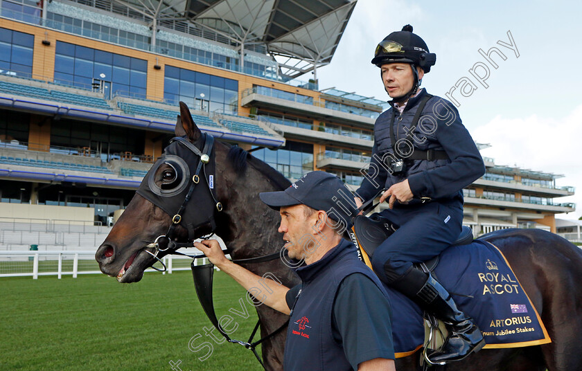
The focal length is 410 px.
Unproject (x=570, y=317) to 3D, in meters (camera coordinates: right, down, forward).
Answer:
(1.70, 0.80, 2.51)

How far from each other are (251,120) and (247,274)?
33.3m

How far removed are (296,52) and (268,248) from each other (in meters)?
42.8

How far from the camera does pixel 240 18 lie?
123 ft

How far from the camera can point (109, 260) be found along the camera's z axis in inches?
86.8

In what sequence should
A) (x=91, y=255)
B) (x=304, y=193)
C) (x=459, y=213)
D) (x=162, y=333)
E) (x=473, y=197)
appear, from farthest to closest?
(x=473, y=197) > (x=91, y=255) > (x=162, y=333) > (x=459, y=213) > (x=304, y=193)

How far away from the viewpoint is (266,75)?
126 feet

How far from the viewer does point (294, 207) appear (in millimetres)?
1569

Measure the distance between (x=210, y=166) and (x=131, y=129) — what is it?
99.4 feet

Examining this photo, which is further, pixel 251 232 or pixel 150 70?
pixel 150 70

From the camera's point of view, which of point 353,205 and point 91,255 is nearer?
point 353,205

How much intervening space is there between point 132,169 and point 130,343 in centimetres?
2419

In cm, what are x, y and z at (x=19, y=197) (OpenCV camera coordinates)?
(-1701, 76, 2581)

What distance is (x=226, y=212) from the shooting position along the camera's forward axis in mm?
2527

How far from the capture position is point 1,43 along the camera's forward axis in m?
26.6

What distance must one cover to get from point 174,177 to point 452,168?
1.57 meters

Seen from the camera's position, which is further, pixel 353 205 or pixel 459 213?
pixel 459 213

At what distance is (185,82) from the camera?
33688 millimetres

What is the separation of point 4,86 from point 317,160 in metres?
24.4

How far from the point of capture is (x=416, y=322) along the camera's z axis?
2.09 m

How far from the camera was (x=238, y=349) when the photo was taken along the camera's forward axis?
5.58m

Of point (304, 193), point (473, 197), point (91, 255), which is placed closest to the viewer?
point (304, 193)

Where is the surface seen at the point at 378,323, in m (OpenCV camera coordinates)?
(0.27, 0.42, 1.27)
